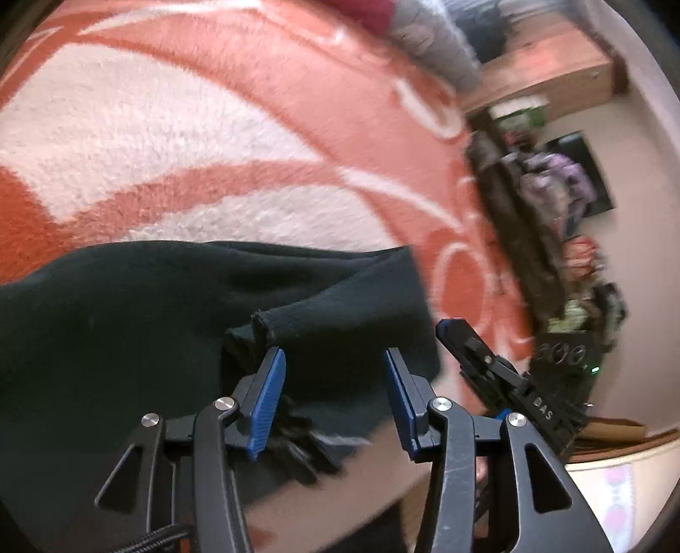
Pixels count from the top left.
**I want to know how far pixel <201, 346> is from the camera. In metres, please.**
Approximately 0.125 metres

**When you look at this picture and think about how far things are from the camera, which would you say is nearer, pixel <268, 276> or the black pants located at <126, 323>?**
The black pants located at <126, 323>

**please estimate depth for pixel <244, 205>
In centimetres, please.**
Approximately 17.8 centimetres

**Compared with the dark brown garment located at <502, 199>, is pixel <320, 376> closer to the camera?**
Yes

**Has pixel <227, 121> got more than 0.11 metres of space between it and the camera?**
Yes

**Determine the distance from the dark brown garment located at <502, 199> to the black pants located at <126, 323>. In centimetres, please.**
Approximately 74.6 centimetres

